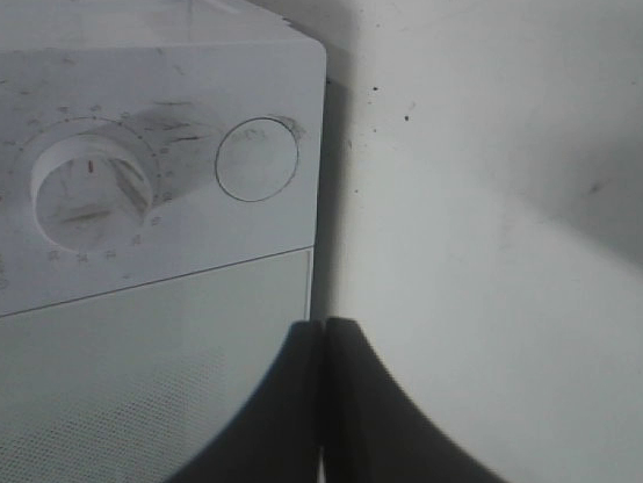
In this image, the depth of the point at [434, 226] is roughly 21.1cm.
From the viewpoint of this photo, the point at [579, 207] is 15.4cm away.
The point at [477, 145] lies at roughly 18.4cm from the camera.
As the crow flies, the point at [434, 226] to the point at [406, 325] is 5.0cm.
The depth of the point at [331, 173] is 27.2cm.
